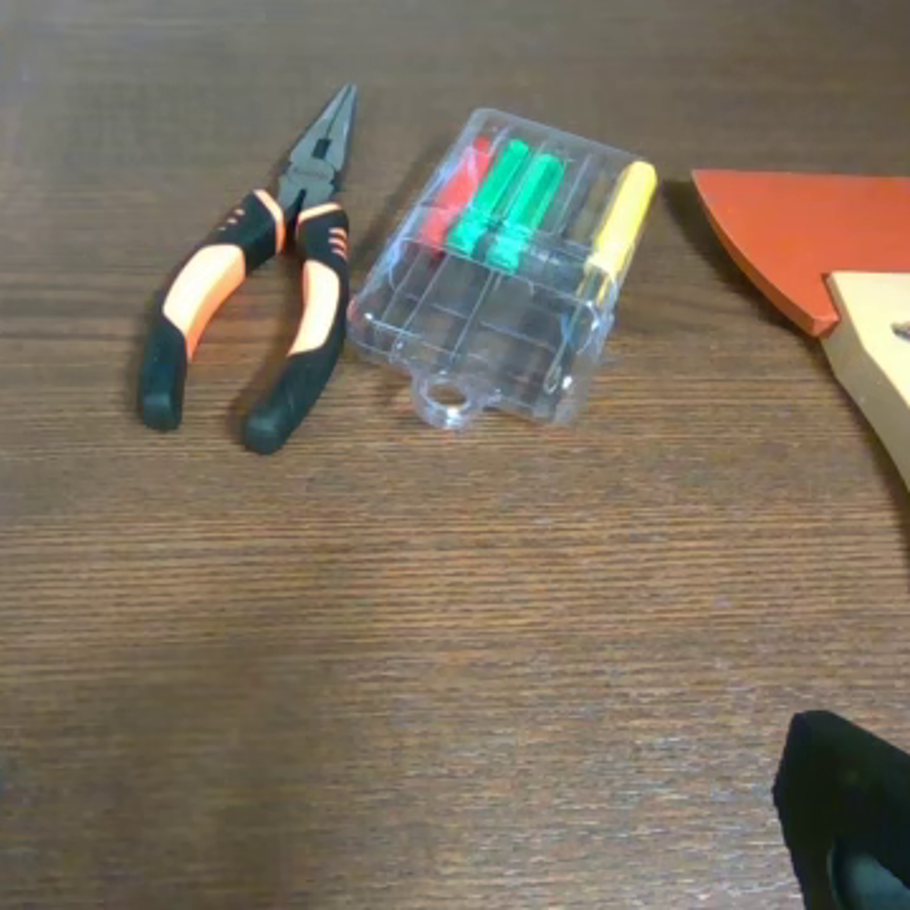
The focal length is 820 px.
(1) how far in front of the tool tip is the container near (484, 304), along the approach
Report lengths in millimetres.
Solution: 186 mm forward.
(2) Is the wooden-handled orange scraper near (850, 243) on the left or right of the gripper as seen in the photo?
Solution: Hmm, right.
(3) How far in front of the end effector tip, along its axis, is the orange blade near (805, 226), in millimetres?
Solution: The orange blade near (805, 226) is 213 mm ahead.
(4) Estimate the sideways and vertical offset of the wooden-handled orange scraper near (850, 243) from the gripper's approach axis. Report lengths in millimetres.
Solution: Aligning the claw with the wooden-handled orange scraper near (850, 243) in the gripper's own frame takes 156 mm to the right and 21 mm up.
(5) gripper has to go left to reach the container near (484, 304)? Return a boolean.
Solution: false
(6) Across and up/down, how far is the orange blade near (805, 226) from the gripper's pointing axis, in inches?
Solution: The sideways and vertical offset from the gripper's axis to the orange blade near (805, 226) is 5.6 in to the right and 1.0 in up.
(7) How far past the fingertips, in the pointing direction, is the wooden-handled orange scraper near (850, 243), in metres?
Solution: The wooden-handled orange scraper near (850, 243) is 0.206 m ahead.
